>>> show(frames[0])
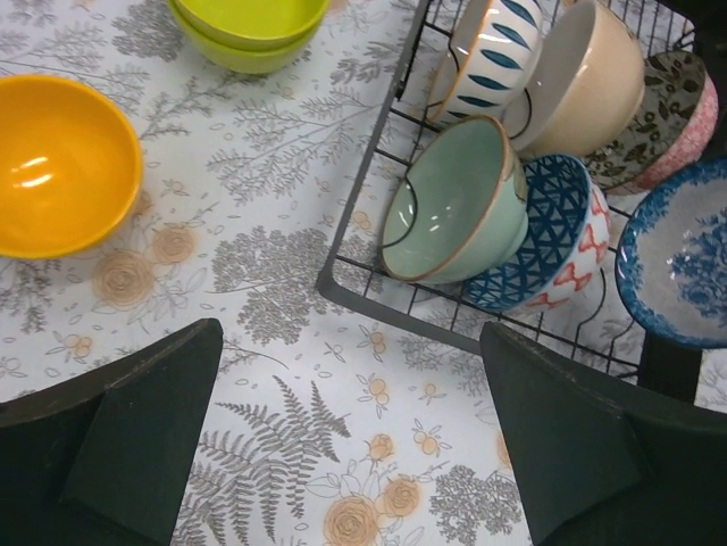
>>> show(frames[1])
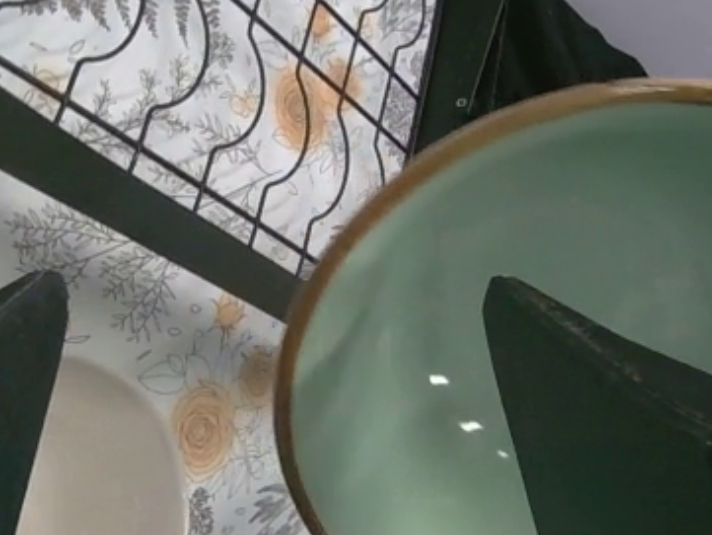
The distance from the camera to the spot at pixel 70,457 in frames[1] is 259 mm.
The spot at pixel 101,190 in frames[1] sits 236 mm from the camera.
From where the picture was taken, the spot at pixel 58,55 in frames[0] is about 322 mm away.
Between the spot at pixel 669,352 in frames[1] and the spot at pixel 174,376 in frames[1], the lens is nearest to the spot at pixel 669,352 in frames[1].
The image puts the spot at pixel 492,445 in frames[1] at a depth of 173 mm.
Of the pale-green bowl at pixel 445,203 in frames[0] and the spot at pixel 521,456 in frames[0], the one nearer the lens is the spot at pixel 521,456 in frames[0].
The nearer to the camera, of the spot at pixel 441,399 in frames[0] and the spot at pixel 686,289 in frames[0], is the spot at pixel 686,289 in frames[0].
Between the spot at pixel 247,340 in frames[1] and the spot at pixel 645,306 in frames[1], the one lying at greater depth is the spot at pixel 247,340 in frames[1].
